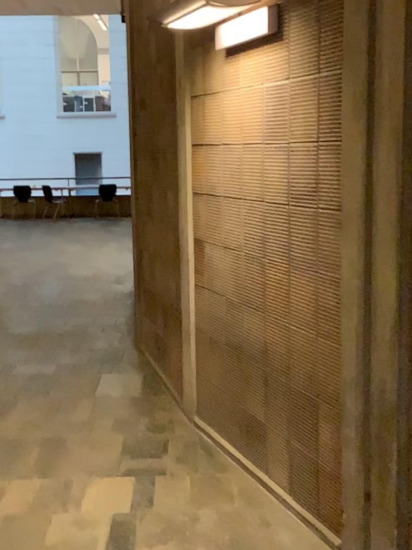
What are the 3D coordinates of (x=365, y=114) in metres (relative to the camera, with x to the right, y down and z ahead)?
(0.53, -0.54, 2.89)

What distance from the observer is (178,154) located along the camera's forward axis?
16.0 feet

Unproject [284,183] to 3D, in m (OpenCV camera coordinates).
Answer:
(0.32, -0.38, 3.55)

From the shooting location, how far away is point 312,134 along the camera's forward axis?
3.29m

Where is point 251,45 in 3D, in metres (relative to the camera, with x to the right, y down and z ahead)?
(0.20, -1.00, 3.78)

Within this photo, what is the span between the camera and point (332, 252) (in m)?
3.22

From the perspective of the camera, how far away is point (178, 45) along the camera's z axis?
190 inches

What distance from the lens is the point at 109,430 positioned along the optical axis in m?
4.73

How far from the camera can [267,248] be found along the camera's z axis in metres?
3.78

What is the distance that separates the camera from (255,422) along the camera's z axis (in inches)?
160

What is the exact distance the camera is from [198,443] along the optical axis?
459 cm

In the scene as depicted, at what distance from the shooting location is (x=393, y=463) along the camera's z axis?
2.93 meters
